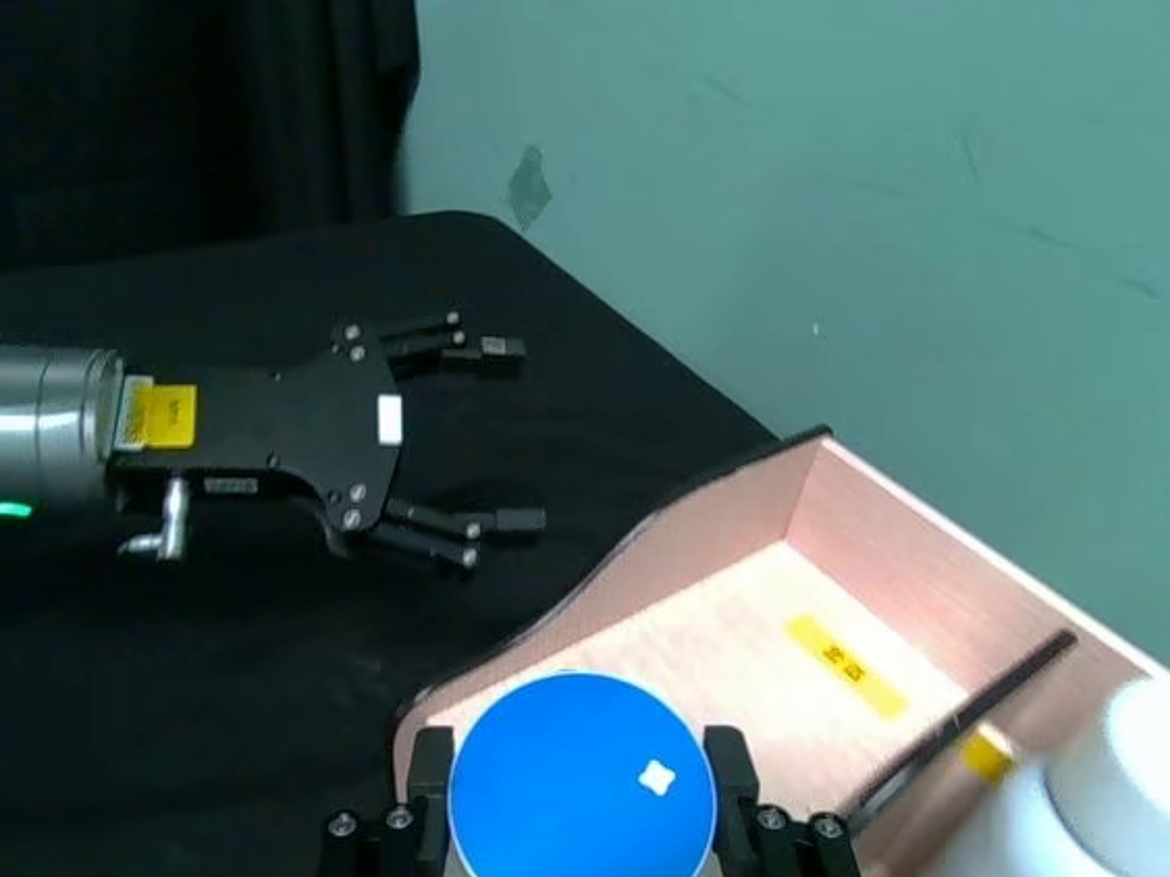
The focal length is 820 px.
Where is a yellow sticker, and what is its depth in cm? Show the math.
Location: (169, 414)
Edge pixels: (127, 415), (195, 419)
Apparent size = √((195 - 127)² + (419 - 415)²) = 68 px
Physical size ≈ 2.2 cm
Depth = focal length × physical size / apparent size = 820 × 2.2 / 68 = 26.5 cm
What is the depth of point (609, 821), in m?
0.136
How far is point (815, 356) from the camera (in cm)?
51.4
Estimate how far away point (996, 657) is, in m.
0.278
